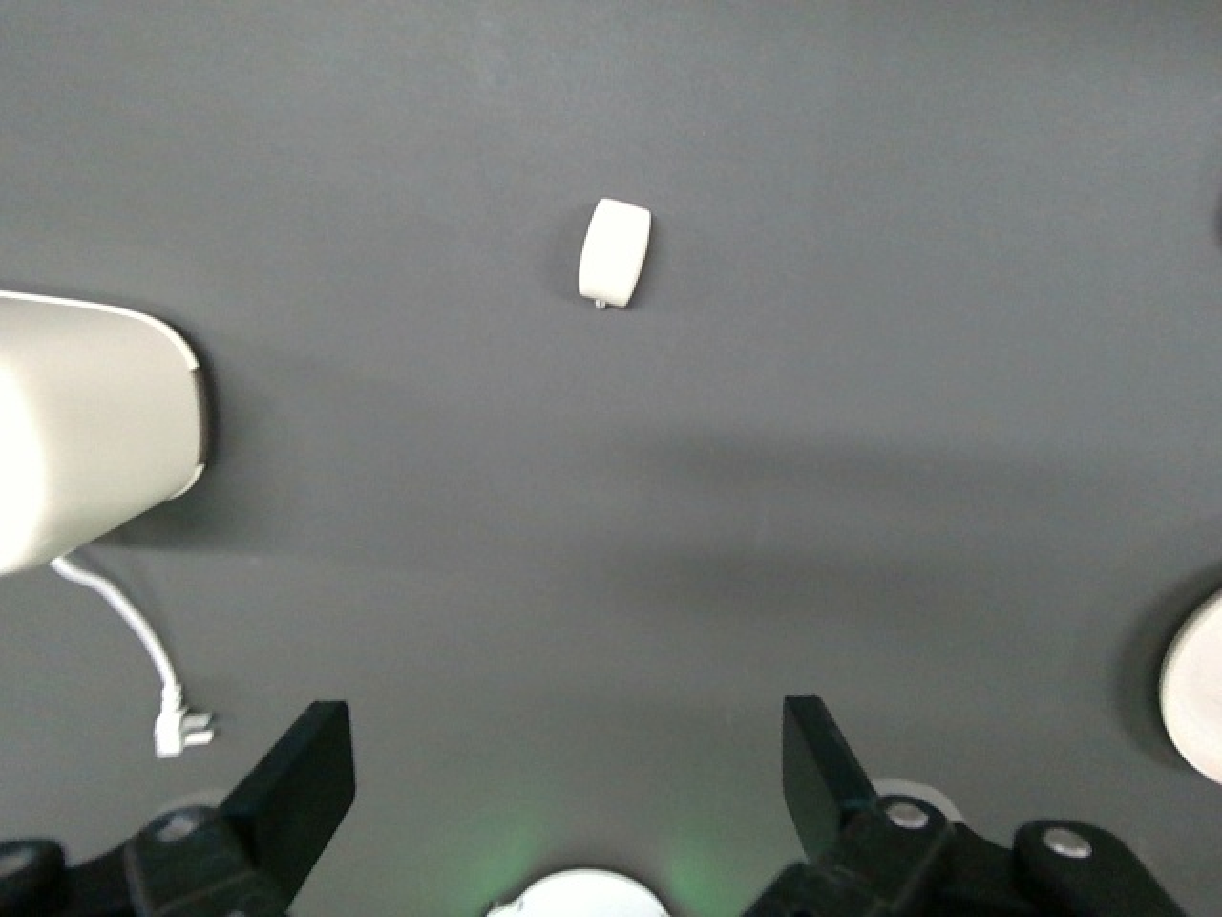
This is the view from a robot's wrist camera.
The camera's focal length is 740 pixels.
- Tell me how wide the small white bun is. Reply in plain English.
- 3.9 cm wide.
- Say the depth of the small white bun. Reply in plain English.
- Looks like 44.8 cm.
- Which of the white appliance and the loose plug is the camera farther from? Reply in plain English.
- It's the loose plug.
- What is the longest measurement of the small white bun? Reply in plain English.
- 6.7 cm or so.
